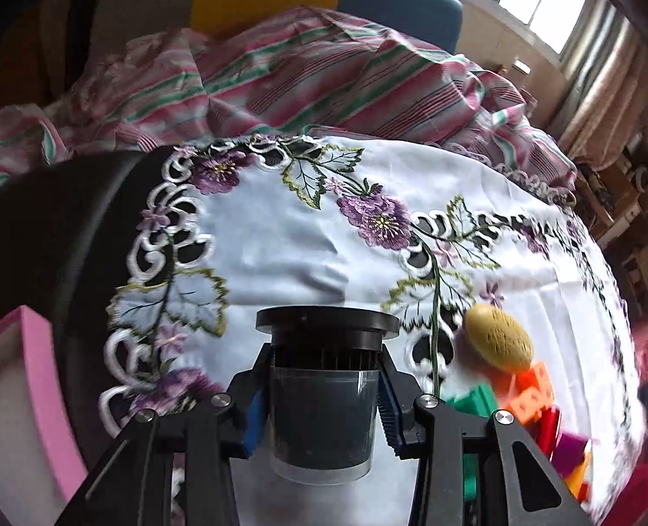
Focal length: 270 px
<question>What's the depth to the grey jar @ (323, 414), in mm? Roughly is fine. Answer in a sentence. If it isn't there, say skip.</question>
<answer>I'd estimate 80mm.</answer>
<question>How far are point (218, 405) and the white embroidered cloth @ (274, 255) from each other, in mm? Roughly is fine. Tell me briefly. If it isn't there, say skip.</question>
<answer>About 113mm, straight-line.</answer>
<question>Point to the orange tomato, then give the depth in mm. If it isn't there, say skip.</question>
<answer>skip</answer>
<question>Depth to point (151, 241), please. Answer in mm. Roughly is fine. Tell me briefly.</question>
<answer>About 155mm from the camera.</answer>
